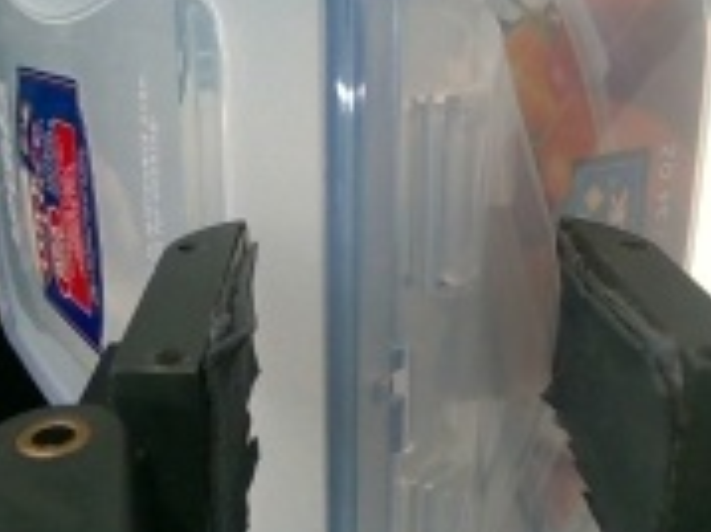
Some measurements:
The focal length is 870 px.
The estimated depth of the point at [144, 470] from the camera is 2.8 inches.
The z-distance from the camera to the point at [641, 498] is 3.1 inches.
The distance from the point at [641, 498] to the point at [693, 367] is 0.6 inches.
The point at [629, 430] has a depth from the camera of 3.2 inches.
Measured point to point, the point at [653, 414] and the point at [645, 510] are 0.3 inches apart.
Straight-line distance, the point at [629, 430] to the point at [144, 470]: 1.7 inches.
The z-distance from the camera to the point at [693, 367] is 2.8 inches.
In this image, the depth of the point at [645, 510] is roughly 3.0 inches.
